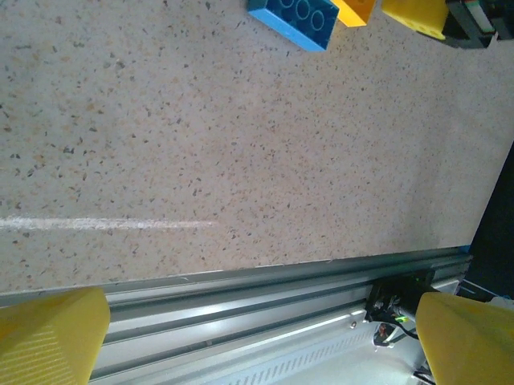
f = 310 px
Figure out the distance from the fingertips to the blue lego near 306,22. -> 20.2 cm
